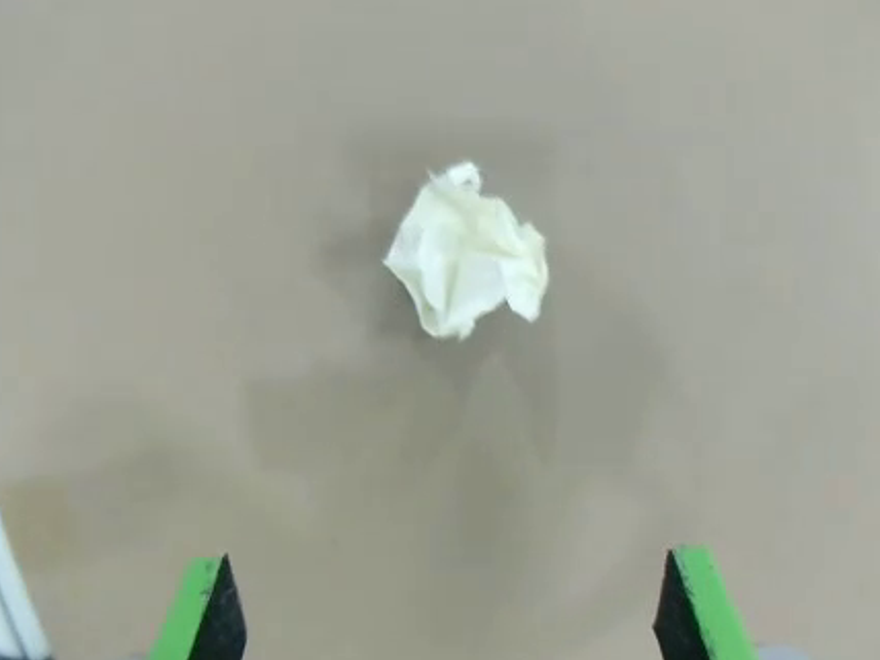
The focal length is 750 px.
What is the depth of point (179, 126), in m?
0.28
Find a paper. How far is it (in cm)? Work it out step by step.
Position in the image: (465, 260)
Edges: (415, 308), (515, 216)
Apparent size = sqrt((515 - 415)^2 + (308 - 216)^2) = 136 px
Real size ≈ 5.1 cm
Depth = focal length * real size / apparent size = 750 * 5.1 / 136 = 28.1 cm
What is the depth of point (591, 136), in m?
0.29
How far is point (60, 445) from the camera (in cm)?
29.3
